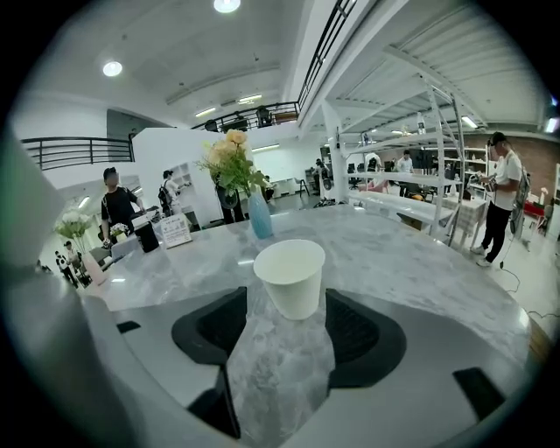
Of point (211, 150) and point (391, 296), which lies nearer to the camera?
point (391, 296)
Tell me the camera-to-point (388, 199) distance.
~1887 millimeters
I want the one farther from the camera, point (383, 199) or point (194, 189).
point (194, 189)
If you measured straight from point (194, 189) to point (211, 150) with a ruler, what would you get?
~3660 millimeters
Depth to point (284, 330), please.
~125 millimeters
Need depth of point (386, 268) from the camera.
~172 millimeters
